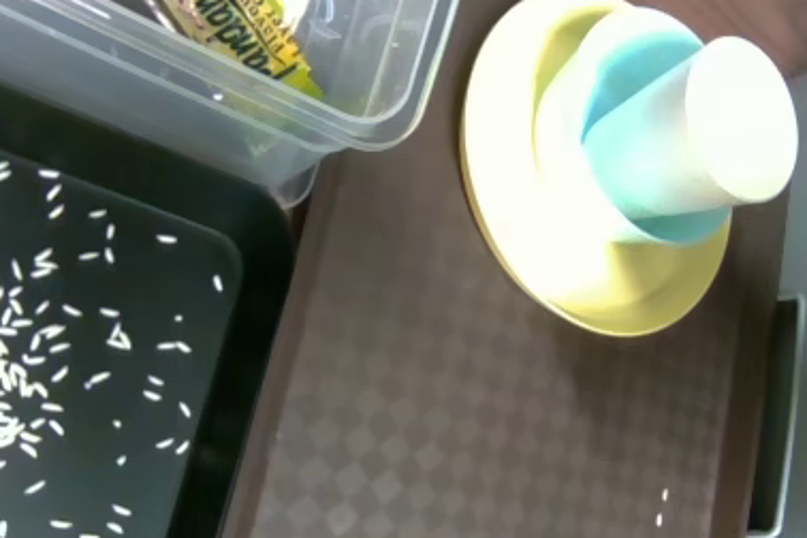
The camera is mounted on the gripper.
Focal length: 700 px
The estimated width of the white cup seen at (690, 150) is 92 millimetres.
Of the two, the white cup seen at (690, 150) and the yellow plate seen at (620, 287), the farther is the yellow plate.
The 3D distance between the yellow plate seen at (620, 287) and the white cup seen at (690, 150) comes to 97 millimetres.
